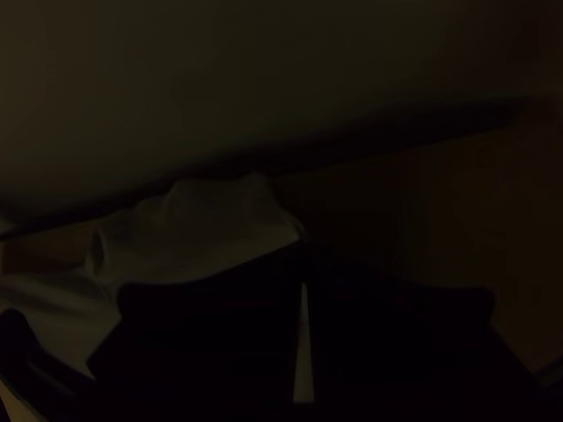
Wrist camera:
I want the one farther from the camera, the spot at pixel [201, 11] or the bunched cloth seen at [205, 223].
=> Of the spot at pixel [201, 11] and the bunched cloth seen at [205, 223], the one with the larger depth is the bunched cloth seen at [205, 223].
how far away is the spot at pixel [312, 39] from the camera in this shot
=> The camera sees the spot at pixel [312, 39] at a depth of 125 millimetres.
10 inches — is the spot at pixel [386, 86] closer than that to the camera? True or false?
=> True.
